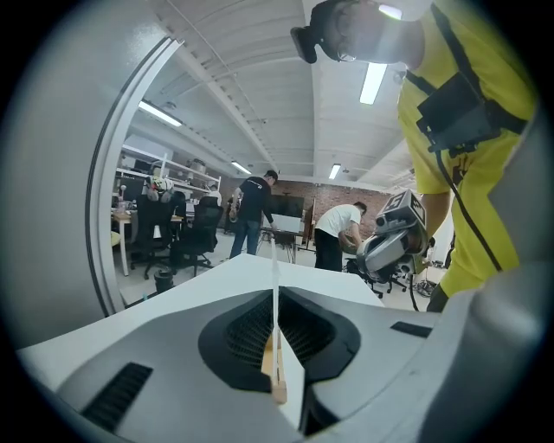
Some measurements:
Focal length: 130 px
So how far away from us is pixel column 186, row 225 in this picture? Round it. It's about 200 cm away.
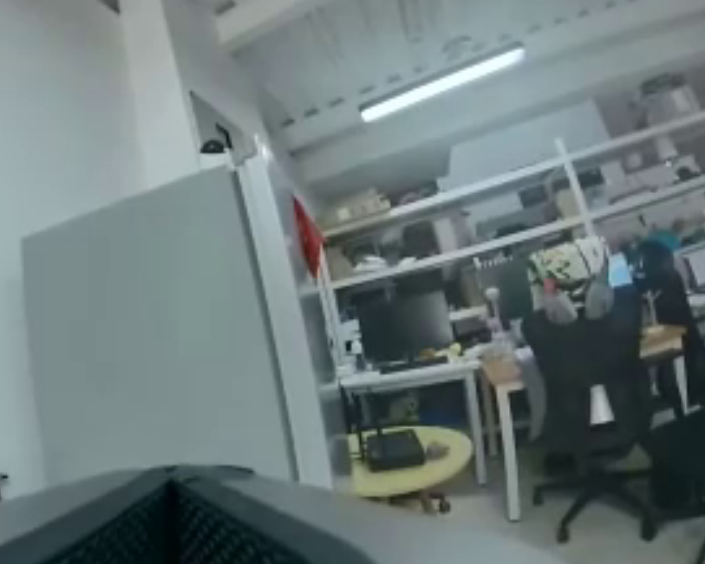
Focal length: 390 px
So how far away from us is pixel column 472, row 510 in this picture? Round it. It's about 218 cm away.
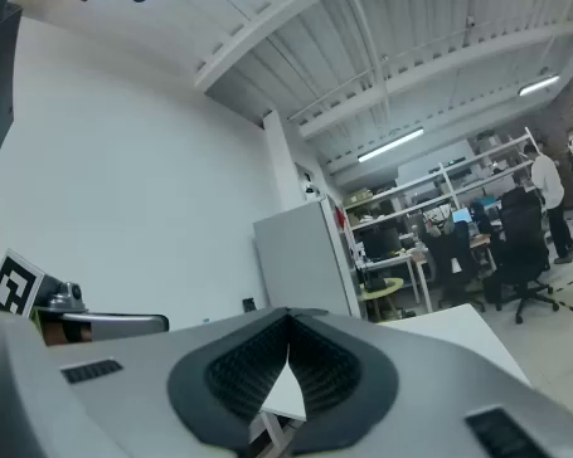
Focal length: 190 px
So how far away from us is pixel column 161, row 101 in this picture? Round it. It's about 103 cm away.
